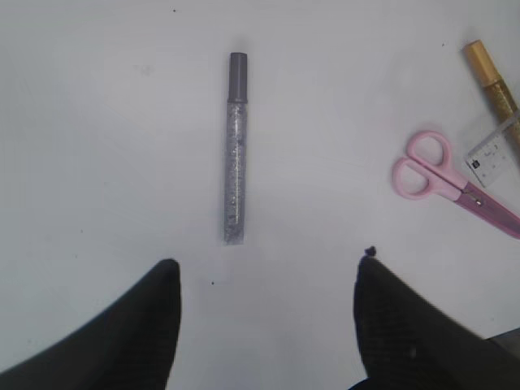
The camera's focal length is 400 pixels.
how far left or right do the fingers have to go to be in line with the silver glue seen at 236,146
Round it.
left by 2 centimetres
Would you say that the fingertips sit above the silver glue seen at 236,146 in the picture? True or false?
false
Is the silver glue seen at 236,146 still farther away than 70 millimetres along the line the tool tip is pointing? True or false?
true
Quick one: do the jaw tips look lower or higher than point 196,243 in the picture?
lower
